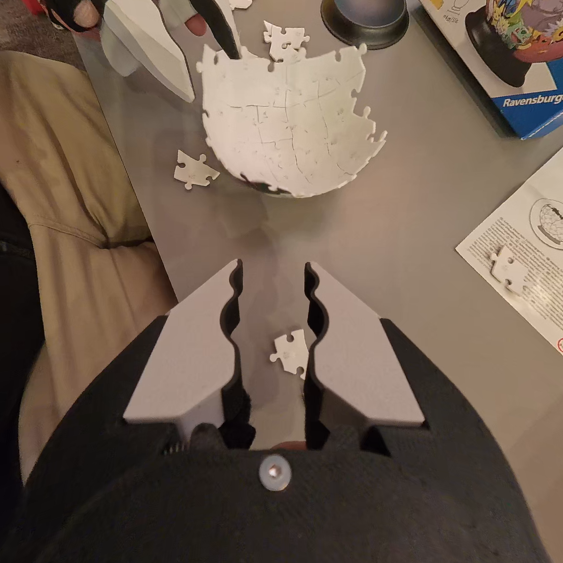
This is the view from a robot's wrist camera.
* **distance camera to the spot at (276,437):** 18.2 cm.
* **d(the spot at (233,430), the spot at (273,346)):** 6.3 cm.
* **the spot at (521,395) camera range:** 20.3 cm.
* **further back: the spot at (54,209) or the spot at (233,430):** The spot at (54,209).
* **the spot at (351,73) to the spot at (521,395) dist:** 26.7 cm.
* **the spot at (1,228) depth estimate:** 17.2 cm.
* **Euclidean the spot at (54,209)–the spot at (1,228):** 4.8 cm.
